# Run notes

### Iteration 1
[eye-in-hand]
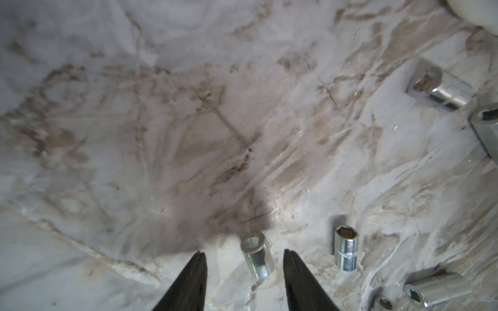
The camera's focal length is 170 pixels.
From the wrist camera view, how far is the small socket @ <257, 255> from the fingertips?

0.7 centimeters


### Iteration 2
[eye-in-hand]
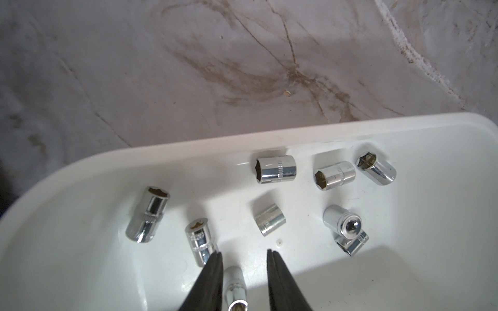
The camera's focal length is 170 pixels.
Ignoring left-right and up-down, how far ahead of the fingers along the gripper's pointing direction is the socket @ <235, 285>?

0.9 centimeters

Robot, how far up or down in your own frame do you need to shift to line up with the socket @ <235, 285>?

3.8 centimeters down


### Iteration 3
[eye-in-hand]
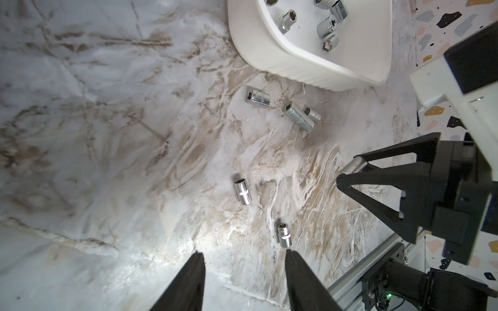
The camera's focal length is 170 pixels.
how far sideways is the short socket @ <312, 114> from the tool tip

9.3 centimeters to the right


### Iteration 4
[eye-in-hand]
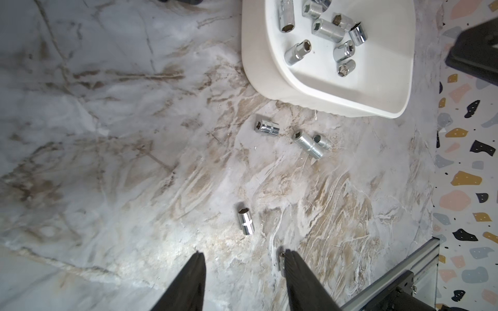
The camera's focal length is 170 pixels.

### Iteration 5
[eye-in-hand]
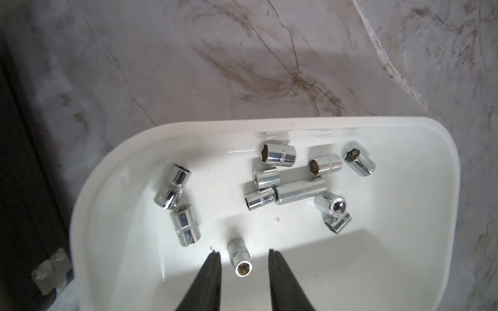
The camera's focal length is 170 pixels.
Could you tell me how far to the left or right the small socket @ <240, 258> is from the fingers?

0.4 centimeters to the left

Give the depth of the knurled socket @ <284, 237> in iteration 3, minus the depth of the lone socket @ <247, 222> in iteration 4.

3.2 centimeters


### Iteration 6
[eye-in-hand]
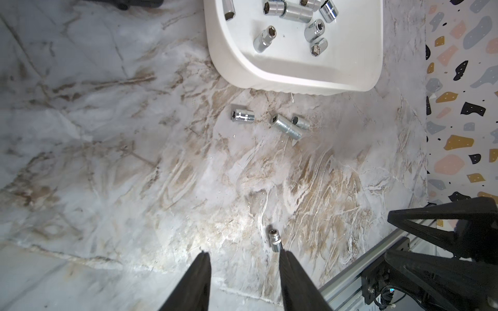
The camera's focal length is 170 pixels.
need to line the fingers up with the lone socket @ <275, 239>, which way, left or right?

Right

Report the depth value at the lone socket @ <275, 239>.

23.4 centimeters

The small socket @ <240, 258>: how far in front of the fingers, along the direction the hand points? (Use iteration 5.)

2.5 centimeters

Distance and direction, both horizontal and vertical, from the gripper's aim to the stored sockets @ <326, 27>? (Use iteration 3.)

11.4 centimeters to the right, 13.5 centimeters up

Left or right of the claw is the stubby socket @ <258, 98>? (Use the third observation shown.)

Right

